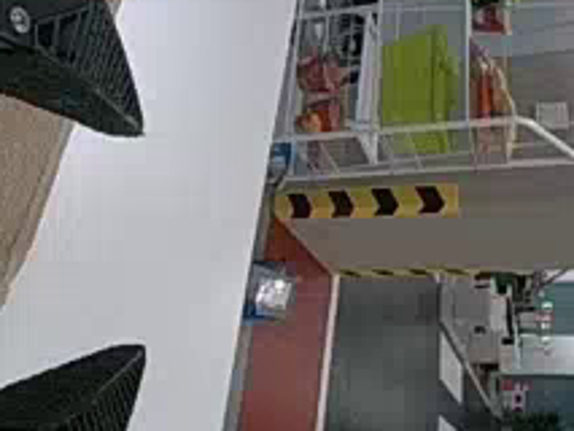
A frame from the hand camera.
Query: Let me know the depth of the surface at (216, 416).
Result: Somewhere near 54.9 cm.
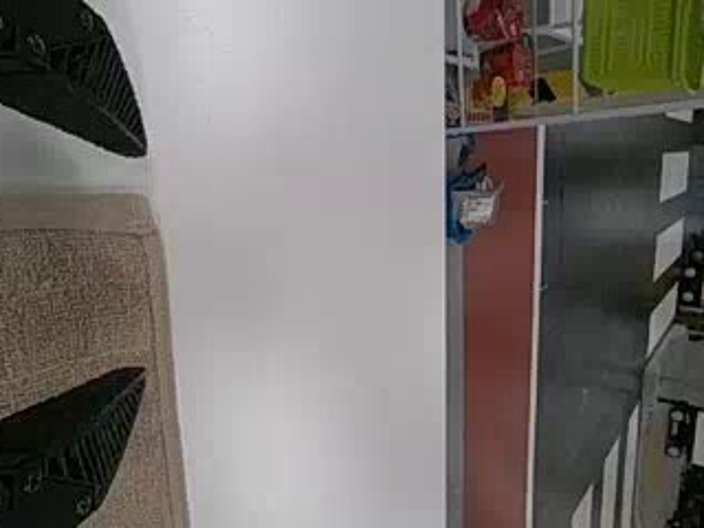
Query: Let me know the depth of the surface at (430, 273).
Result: Somewhere near 38.7 cm.
